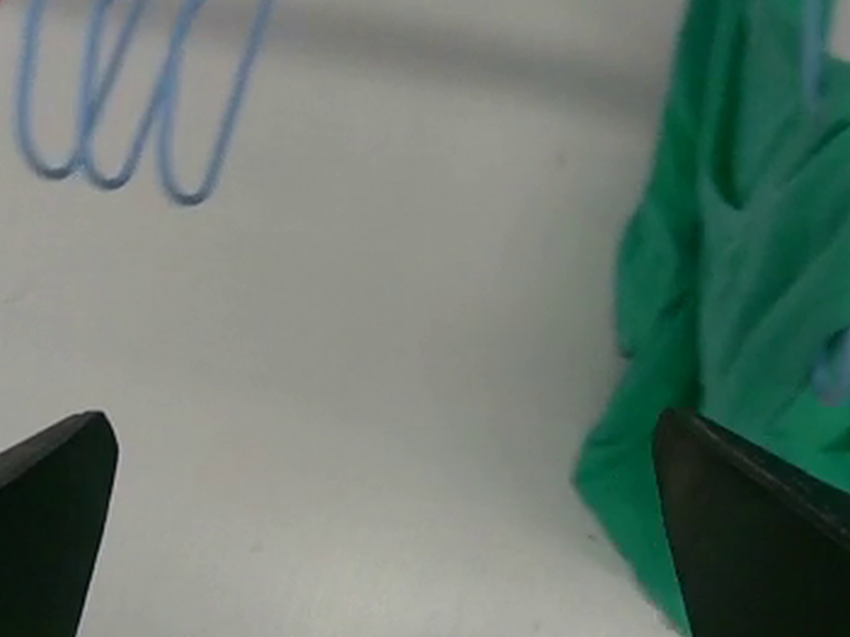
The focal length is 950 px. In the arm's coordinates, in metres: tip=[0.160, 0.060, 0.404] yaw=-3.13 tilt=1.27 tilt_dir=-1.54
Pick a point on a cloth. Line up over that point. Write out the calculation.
Cloth: at (790, 224)
Spot straight below the gripper: (428, 629)
Error right in the picture ≈ 0.104 m
Error up in the picture ≈ 0.079 m
Picture right, in the arm's axes = (cos(yaw), sin(yaw)) = (cos(-3.13), sin(-3.13)) = (-1.000, -0.012)
Picture up, in the arm's axes = (-sin(yaw), cos(yaw)) = (0.012, -1.000)
Move = error right * picture right + error up * picture up = 0.104 * (-1.000, -0.012) + 0.079 * (0.012, -1.000) = (-0.103, -0.080) m
Goal = tip + move = (0.160, 0.060) + (-0.103, -0.080) = (0.057, -0.020) m
Length of the move = sqrt((-0.103)^2 + (-0.080)^2) = 0.130 m
Lined up already (within 0.02 m)? 0.130 >= 0.02, so no
